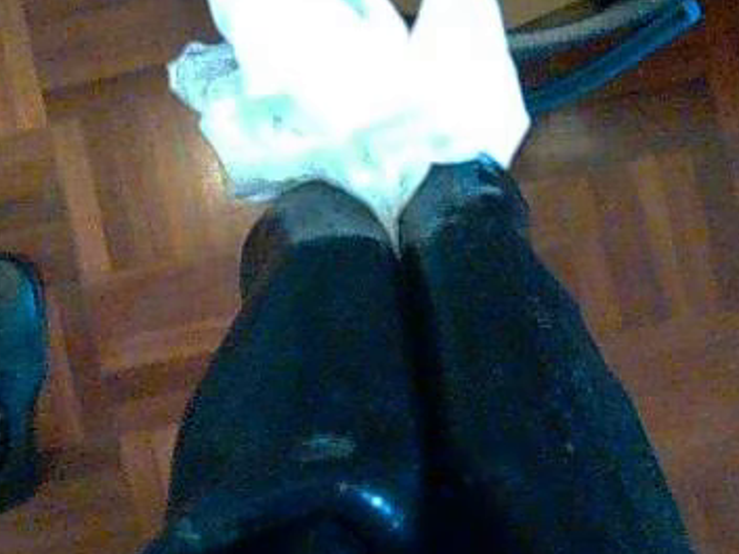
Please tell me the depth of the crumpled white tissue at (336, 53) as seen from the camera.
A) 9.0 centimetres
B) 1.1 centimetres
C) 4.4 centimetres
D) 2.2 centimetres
A) 9.0 centimetres
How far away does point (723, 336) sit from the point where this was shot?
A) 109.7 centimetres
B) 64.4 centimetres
B) 64.4 centimetres
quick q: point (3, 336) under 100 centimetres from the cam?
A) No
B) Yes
B) Yes
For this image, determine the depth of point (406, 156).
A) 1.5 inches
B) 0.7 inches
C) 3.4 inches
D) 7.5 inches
C) 3.4 inches
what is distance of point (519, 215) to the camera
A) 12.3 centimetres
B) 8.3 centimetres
B) 8.3 centimetres
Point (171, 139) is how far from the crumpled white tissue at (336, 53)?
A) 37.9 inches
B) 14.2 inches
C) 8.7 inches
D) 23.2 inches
D) 23.2 inches
